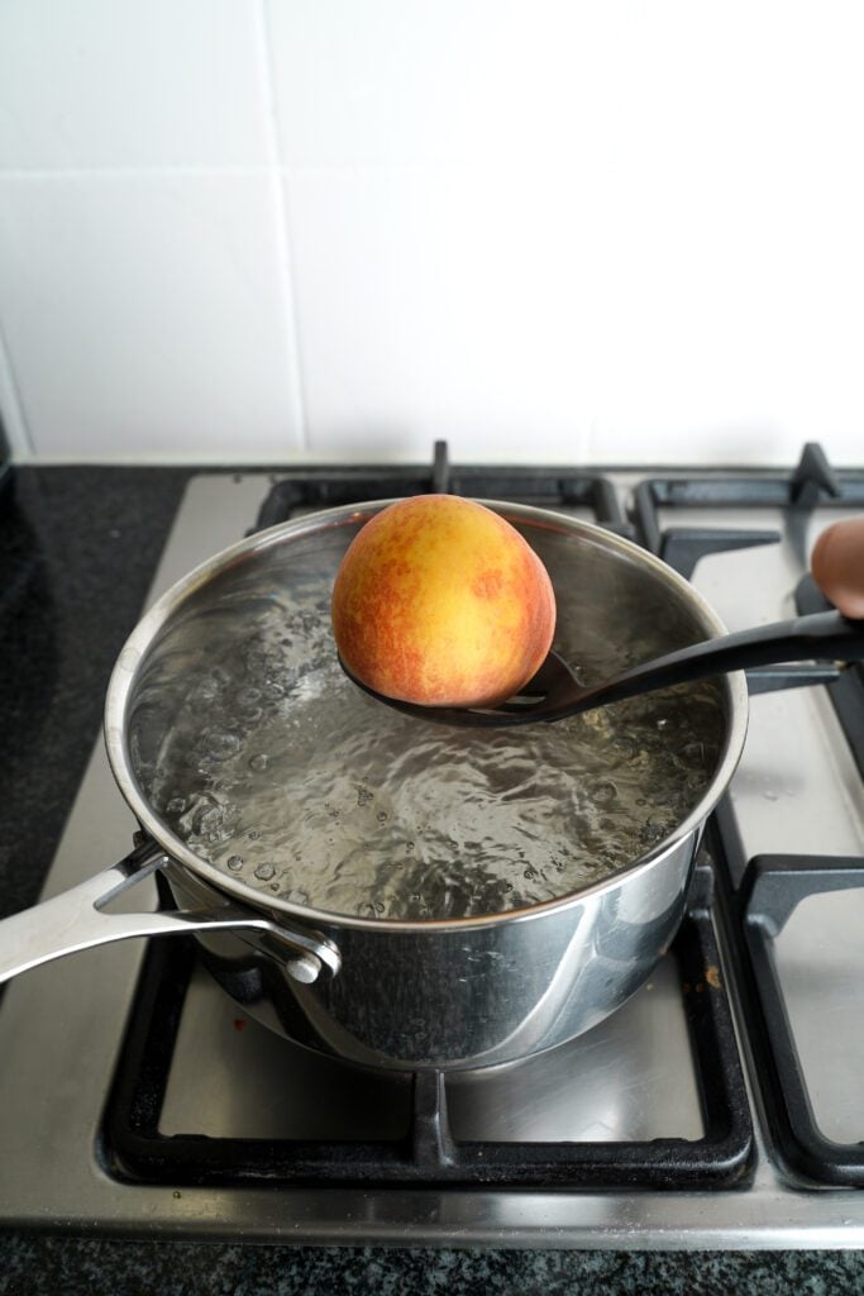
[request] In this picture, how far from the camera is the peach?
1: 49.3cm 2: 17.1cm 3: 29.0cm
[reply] 1
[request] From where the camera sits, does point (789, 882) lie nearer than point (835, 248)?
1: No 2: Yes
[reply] 2
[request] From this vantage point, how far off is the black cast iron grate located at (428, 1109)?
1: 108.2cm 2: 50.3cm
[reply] 2
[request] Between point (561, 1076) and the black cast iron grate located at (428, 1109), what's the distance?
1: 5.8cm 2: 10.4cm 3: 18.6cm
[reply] 1
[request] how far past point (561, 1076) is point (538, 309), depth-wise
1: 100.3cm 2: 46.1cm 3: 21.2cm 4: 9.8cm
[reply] 3
